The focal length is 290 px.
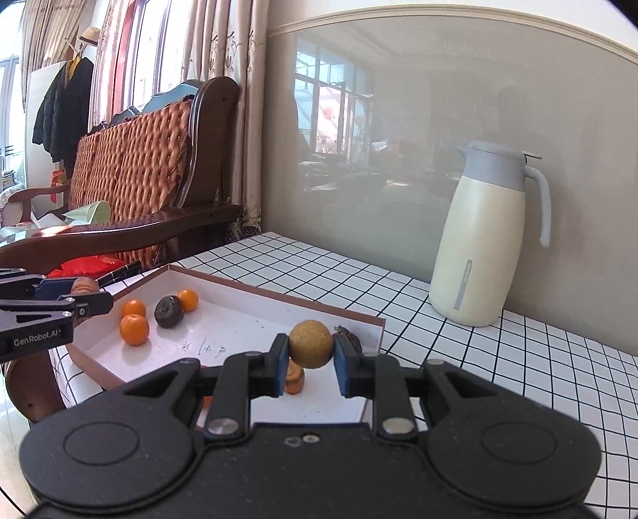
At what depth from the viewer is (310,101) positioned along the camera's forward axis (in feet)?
2.024

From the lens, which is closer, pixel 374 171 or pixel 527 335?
pixel 527 335

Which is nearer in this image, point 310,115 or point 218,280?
point 218,280

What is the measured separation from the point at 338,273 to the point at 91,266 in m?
0.714

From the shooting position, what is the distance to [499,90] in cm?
37.7

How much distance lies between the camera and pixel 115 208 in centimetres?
87.2

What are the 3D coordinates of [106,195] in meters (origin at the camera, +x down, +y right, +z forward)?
(-0.301, -0.812, 0.952)

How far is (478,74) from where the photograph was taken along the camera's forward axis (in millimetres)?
389

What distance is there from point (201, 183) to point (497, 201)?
0.630m

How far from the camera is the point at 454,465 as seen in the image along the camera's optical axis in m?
0.042

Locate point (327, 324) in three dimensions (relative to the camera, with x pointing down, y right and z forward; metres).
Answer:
(0.066, 0.020, 0.366)

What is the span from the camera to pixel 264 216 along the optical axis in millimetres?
802

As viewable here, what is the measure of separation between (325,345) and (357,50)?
0.640 metres

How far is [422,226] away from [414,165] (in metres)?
0.119

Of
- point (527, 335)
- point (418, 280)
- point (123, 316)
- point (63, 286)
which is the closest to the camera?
point (63, 286)

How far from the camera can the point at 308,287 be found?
502mm

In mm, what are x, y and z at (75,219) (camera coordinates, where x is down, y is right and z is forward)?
(-216, -978, 937)

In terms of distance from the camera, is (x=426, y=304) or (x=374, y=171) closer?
(x=426, y=304)

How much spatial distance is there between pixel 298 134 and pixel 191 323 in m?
0.508

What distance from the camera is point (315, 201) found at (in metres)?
0.692

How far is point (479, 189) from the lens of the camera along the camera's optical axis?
1.168ft

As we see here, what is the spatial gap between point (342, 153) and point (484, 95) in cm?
33.0

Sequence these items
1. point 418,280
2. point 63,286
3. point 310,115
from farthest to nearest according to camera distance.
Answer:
point 310,115 → point 418,280 → point 63,286
